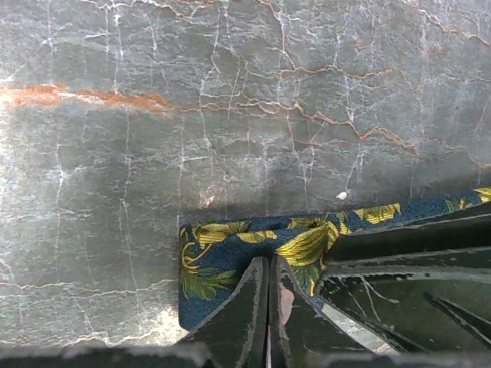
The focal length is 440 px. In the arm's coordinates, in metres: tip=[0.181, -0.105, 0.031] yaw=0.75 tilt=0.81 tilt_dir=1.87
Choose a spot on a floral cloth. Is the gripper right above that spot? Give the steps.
Floral cloth: at (221, 245)
Spot straight below the gripper: (242, 251)
Gap right in the picture ≈ -0.013 m
Gap up in the picture ≈ 0.008 m
Picture right, in the arm's axes = (cos(yaw), sin(yaw)) = (cos(0.75), sin(0.75)) = (0.732, 0.682)
Picture up, in the arm's axes = (-sin(yaw), cos(yaw)) = (-0.682, 0.732)
Move = gap right · picture right + gap up · picture up = -0.013 · (0.732, 0.682) + 0.008 · (-0.682, 0.732) = (-0.015, -0.003) m
Goal = tip + move = (0.181, -0.105) + (-0.015, -0.003) = (0.166, -0.108) m
Length of the move = √((-0.015)² + (-0.003)²) = 0.015 m
Lined up (within 0.02 m)? 0.015 < 0.02, so yes
